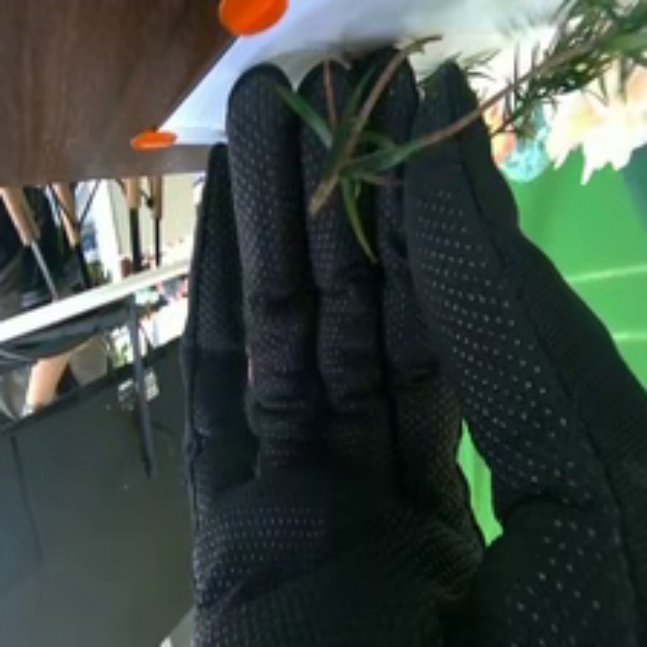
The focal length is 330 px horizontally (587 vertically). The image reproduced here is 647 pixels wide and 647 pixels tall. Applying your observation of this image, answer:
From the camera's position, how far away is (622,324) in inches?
43.49

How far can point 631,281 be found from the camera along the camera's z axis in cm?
107.8

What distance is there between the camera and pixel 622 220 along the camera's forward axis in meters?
1.065

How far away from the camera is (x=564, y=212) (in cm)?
113.9

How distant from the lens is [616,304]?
1.105m

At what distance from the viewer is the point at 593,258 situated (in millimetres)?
1117

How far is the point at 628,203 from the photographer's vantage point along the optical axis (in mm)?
1051
